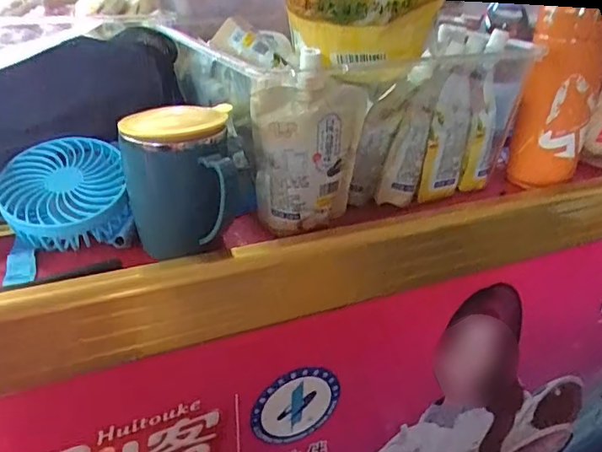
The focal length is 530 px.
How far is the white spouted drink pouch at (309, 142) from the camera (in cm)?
45.3
